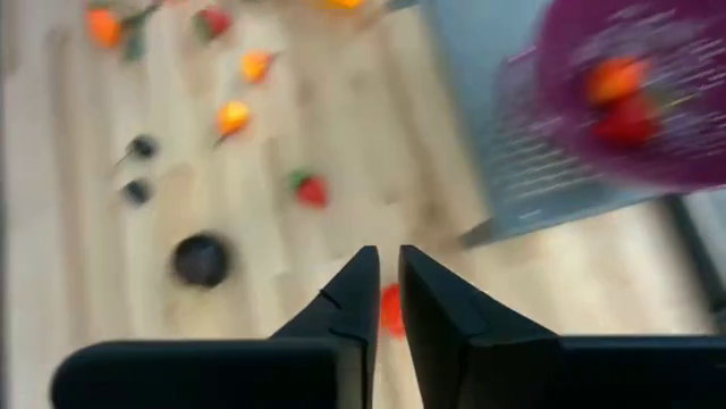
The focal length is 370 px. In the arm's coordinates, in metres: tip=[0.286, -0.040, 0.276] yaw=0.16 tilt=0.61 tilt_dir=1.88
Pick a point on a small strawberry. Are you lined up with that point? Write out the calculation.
Small strawberry: at (309, 183)
Where the gripper would land if lowered straight down: (398, 285)
Offset right in the image ≈ -0.092 m
Offset up in the image ≈ 0.105 m
Image right, in the arm's axes = (cos(yaw), sin(yaw)) = (cos(0.16), sin(0.16)) = (0.987, 0.159)
Image up, in the arm's axes = (-sin(yaw), cos(yaw)) = (-0.159, 0.987)
Move = offset right * image right + offset up * image up = -0.092 * (0.987, 0.159) + 0.105 * (-0.159, 0.987) = (-0.107, 0.089) m
Target = tip + move = (0.286, -0.040) + (-0.107, 0.089) = (0.179, 0.049) m
Length of the move = sqrt((-0.107)^2 + 0.089^2) = 0.139 m
Lined up (within 0.02 m)? 0.139 >= 0.02, so no
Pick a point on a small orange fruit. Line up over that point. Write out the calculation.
Small orange fruit: at (616, 80)
Where the gripper would land if lowered straight down: (398, 285)
Offset right in the image ≈ 0.150 m
Offset up in the image ≈ 0.130 m
Image right, in the arm's axes = (cos(yaw), sin(yaw)) = (cos(0.16), sin(0.16)) = (0.987, 0.159)
Image up, in the arm's axes = (-sin(yaw), cos(yaw)) = (-0.159, 0.987)
Move = offset right * image right + offset up * image up = 0.150 * (0.987, 0.159) + 0.130 * (-0.159, 0.987) = (0.127, 0.152) m
Target = tip + move = (0.286, -0.040) + (0.127, 0.152) = (0.413, 0.112) m
Length of the move = sqrt(0.127^2 + 0.152^2) = 0.198 m
Lined up before moving (within 0.02 m)? 0.198 >= 0.02, so no
